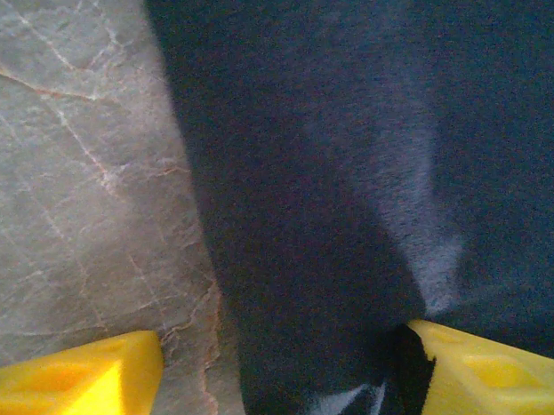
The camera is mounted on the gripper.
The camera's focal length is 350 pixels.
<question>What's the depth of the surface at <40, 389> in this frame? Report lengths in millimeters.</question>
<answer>Roughly 68 millimeters.</answer>
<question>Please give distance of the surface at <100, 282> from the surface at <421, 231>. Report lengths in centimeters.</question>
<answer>Just about 9.3 centimeters.</answer>
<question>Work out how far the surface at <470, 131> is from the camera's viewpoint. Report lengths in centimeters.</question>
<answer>I'd say 11.2 centimeters.</answer>
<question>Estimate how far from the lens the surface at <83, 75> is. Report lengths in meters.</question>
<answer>About 0.083 meters from the camera.</answer>
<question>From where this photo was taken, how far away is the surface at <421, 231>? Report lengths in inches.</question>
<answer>Estimated at 4.3 inches.</answer>
